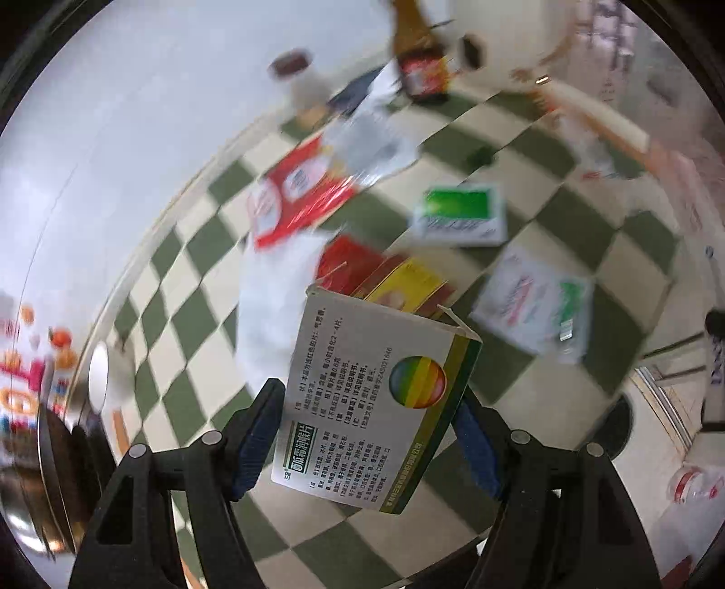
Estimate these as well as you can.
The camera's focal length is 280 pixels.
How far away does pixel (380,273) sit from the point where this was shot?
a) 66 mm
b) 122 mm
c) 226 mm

c) 226 mm

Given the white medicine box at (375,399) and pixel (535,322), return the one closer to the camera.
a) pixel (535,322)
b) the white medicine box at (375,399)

b) the white medicine box at (375,399)

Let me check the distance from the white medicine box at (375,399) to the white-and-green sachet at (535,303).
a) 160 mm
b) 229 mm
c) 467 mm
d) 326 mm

a) 160 mm

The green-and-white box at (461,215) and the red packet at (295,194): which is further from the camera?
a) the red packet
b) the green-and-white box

a) the red packet

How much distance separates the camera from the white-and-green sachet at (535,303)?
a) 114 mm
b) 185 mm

b) 185 mm

